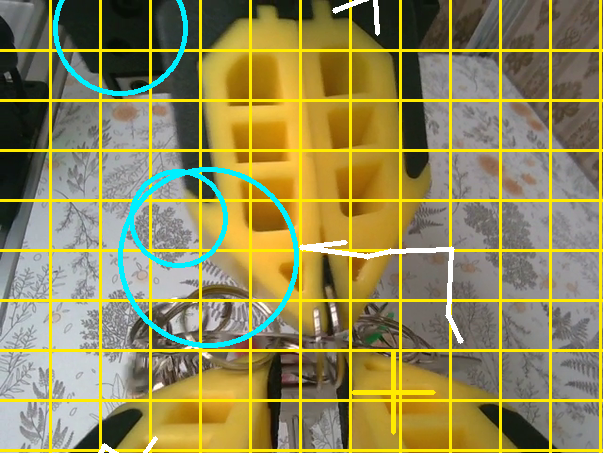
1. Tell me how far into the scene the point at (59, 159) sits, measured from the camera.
38.1 centimetres
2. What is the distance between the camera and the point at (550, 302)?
39.2 centimetres
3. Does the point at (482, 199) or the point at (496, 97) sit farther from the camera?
the point at (496, 97)
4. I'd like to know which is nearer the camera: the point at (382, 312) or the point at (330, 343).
the point at (330, 343)
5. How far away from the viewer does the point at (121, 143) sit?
40.9 centimetres
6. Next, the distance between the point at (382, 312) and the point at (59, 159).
36.5 centimetres
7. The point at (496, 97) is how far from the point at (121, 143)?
58.2 centimetres
